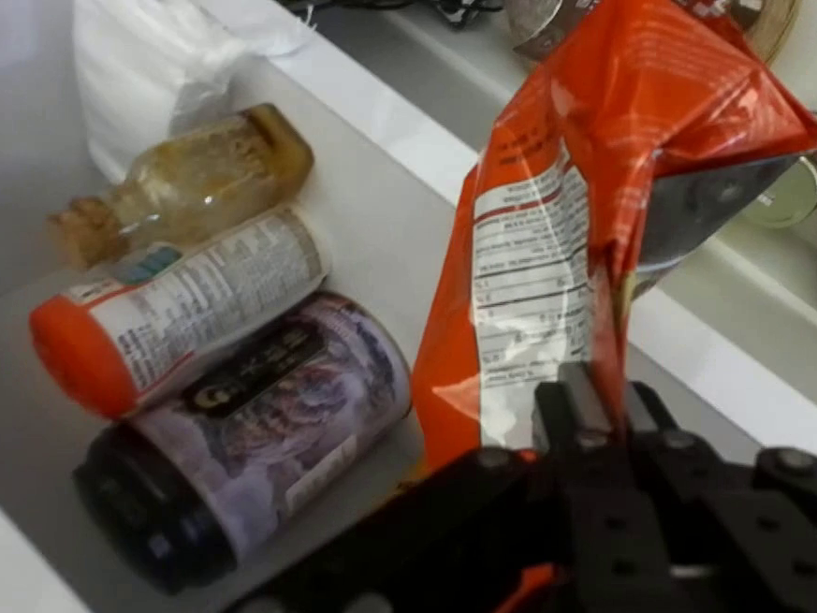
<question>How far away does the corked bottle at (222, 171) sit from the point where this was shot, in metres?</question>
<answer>I'd estimate 0.329 m.</answer>
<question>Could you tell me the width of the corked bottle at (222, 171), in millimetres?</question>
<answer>Around 48 mm across.</answer>
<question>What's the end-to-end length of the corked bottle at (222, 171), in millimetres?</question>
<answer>It's about 122 mm long.</answer>
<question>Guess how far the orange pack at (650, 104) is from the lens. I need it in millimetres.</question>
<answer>I'd say 147 mm.</answer>
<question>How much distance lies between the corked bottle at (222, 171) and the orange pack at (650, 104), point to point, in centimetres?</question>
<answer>It's about 24.1 cm.</answer>
